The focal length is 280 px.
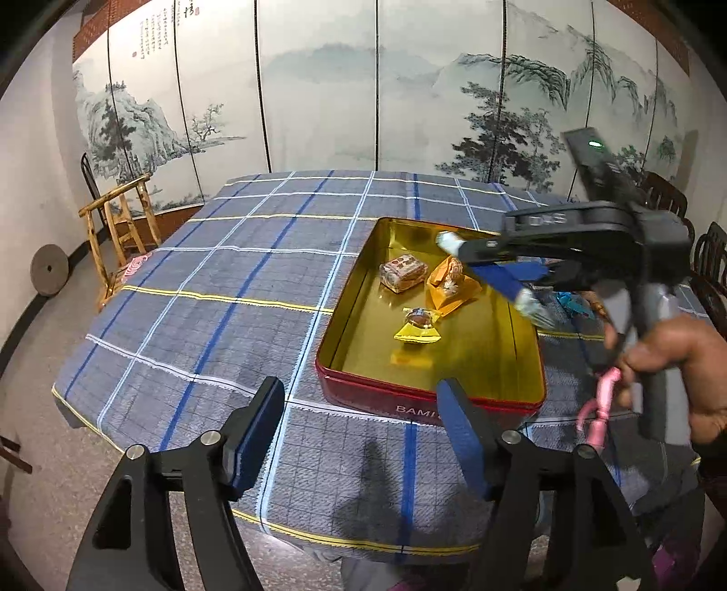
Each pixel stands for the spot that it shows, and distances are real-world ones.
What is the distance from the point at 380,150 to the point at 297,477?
1.18m

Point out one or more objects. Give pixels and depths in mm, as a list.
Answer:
- tin (522, 378): 216 mm
- orange packet (450, 283): 287 mm
- small yellow sweet (419, 325): 248 mm
- brown-patterned cake (403, 271): 305 mm
- cloth (204, 281): 338 mm

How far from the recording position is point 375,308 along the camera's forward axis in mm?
300

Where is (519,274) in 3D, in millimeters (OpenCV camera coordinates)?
(134, -29, 210)

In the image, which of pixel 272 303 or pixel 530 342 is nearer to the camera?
pixel 530 342

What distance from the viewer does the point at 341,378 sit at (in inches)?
7.46

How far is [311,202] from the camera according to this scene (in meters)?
0.51

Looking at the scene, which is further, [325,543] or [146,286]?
[146,286]

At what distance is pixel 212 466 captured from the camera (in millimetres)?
62

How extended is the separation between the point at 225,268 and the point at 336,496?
0.32 metres

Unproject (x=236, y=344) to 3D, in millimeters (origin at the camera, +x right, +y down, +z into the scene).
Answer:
(-127, 35, 263)

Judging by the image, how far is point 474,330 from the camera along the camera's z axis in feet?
0.90

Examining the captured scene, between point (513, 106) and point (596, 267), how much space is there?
1.09 metres

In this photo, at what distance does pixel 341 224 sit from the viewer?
0.43 m

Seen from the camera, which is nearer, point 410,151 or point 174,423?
point 174,423

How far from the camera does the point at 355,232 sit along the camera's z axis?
0.42 metres

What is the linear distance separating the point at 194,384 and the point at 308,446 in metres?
0.13

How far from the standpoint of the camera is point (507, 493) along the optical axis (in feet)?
0.17
